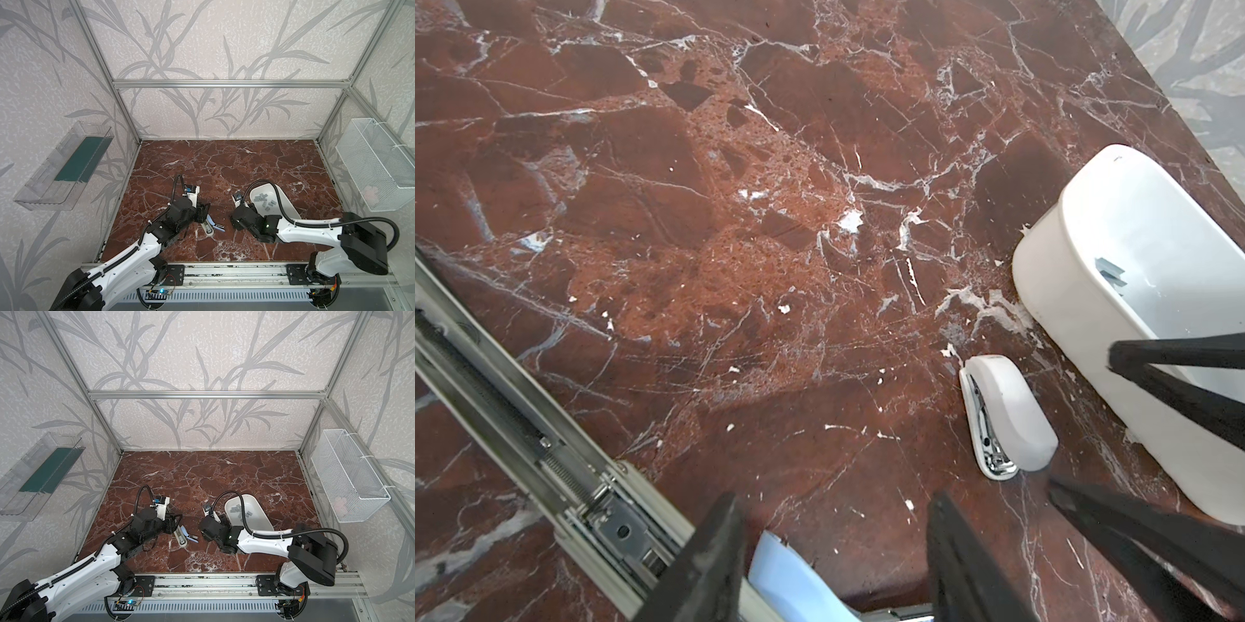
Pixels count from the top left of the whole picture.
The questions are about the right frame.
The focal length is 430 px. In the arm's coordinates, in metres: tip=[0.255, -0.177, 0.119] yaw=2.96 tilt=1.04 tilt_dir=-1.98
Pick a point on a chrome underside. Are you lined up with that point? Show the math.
Chrome underside: at (991, 443)
Spot straight below the gripper: (735, 533)
Gap right in the image: about 0.137 m
Gap up in the image: about 0.041 m
Image right, in the arm's axes = (cos(yaw), sin(yaw)) = (cos(2.96), sin(2.96)) = (-0.984, 0.181)
Image up, in the arm's axes = (-sin(yaw), cos(yaw)) = (-0.181, -0.984)
Move = gap right * image right + gap up * image up = 0.137 * (-0.984, 0.181) + 0.041 * (-0.181, -0.984) = (-0.142, -0.016) m
Goal = tip + move = (0.255, -0.177) + (-0.142, -0.016) = (0.113, -0.193) m
Distance to move = sqrt((-0.142)^2 + (-0.016)^2) = 0.143 m
Lined up (within 0.02 m)? 0.143 >= 0.02, so no
